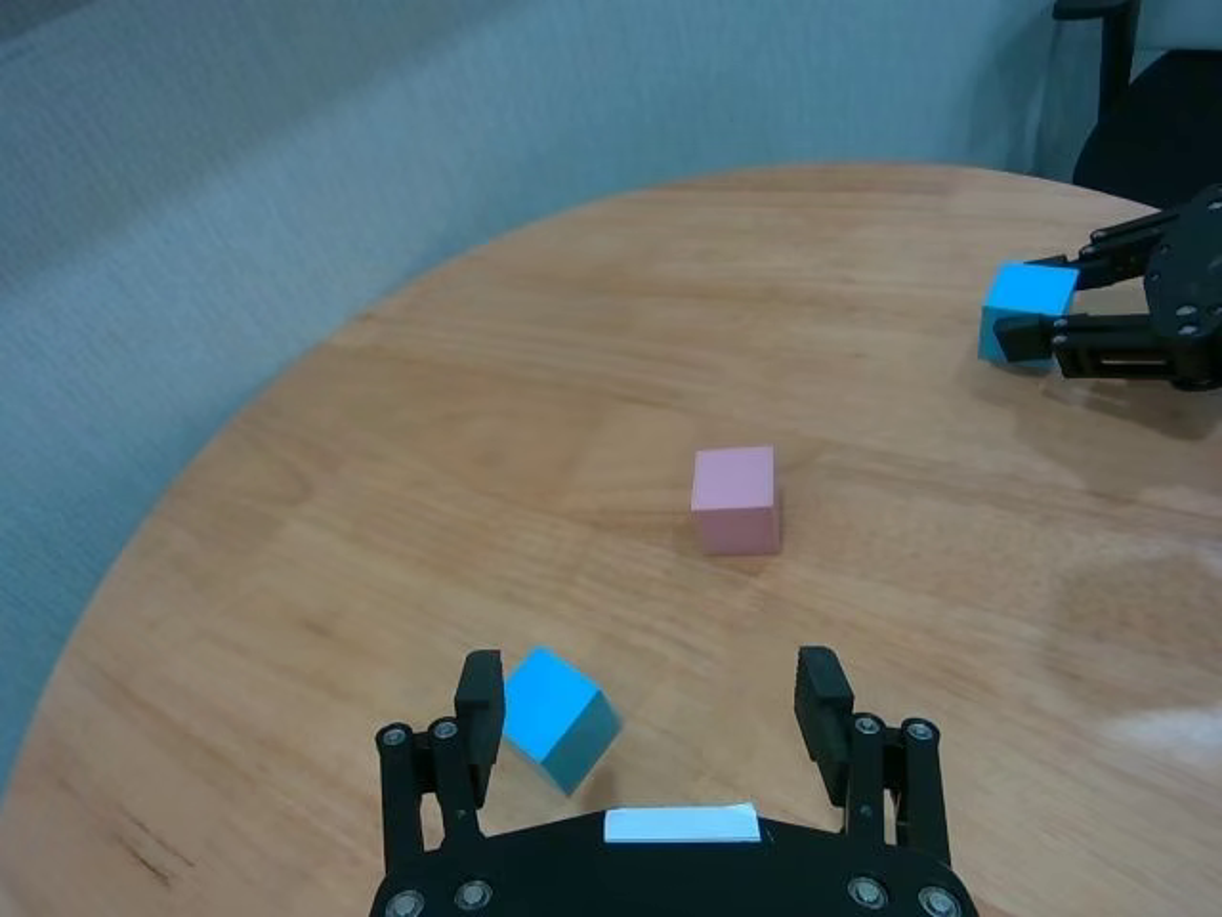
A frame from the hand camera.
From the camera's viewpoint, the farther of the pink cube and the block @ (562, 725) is the pink cube.
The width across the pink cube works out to 0.031m.
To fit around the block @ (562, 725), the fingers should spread 0.040m.
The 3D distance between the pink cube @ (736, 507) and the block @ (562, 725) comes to 0.099m.
